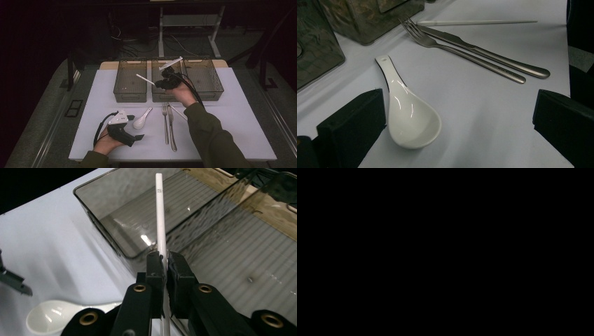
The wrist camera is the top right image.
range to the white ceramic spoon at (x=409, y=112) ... 15.2 centimetres.
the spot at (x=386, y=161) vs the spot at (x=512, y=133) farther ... The spot at (x=512, y=133).
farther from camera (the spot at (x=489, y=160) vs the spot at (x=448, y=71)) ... The spot at (x=448, y=71).
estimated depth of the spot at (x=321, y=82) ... 16.6 centimetres.
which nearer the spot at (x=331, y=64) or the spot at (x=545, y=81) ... The spot at (x=331, y=64).
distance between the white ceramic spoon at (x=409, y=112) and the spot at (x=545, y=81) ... 18.1 centimetres.
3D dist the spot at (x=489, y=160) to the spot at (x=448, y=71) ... 11.1 centimetres.
